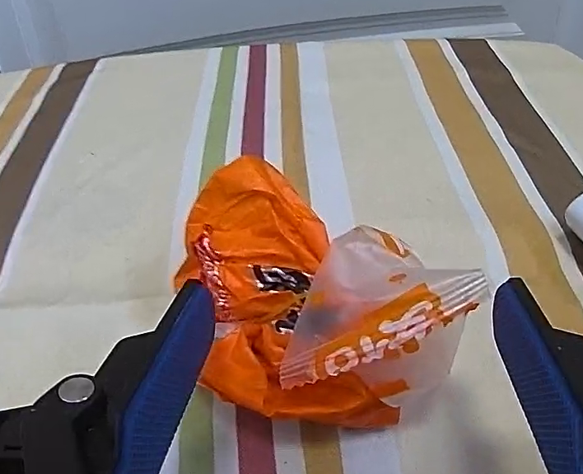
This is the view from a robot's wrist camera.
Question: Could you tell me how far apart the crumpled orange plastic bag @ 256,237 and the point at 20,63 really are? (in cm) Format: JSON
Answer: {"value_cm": 54.7}

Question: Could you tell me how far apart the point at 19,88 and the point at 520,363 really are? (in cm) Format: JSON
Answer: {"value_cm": 36.5}

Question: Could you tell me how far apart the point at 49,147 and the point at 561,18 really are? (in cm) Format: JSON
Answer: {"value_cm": 70.0}

